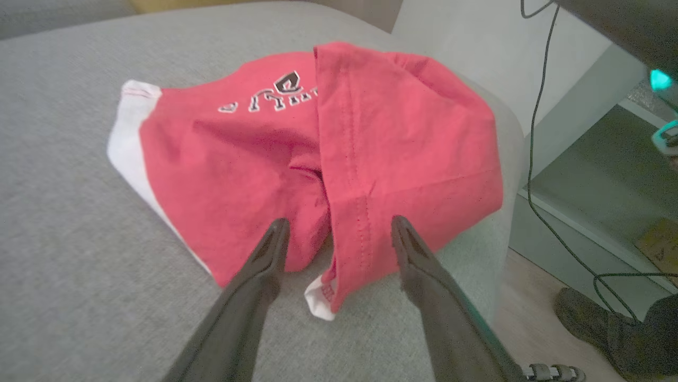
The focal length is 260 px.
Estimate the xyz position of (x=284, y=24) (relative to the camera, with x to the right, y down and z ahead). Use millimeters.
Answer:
(-79, -262, 375)

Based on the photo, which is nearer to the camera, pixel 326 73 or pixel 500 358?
pixel 500 358

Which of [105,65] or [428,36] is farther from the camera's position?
[428,36]

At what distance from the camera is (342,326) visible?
14.3cm

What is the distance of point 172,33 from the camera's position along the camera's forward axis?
26.8 cm

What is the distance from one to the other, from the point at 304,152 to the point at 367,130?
1.30 inches

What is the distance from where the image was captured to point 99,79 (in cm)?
18.9

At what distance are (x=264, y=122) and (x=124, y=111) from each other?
3.86 inches

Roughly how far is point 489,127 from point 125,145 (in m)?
0.20

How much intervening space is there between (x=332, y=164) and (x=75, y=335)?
5.03 inches

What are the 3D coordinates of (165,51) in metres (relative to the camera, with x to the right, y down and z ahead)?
(-0.164, -0.143, 0.238)

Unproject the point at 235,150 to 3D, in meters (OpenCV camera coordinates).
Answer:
(-0.051, -0.026, 0.127)

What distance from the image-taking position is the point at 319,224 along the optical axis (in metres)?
0.13

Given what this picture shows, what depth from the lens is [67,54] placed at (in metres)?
0.20

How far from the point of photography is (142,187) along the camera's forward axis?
0.438 ft

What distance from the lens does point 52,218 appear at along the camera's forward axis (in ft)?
0.40

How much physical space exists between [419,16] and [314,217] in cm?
79.4

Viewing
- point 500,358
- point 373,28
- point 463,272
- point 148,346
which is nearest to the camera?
point 500,358

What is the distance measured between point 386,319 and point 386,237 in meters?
0.07

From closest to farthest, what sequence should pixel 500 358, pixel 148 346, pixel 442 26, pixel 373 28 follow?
1. pixel 500 358
2. pixel 148 346
3. pixel 373 28
4. pixel 442 26

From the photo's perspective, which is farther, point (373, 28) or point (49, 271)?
point (373, 28)

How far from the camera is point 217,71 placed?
0.24 metres

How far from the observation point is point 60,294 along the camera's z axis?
10.4cm
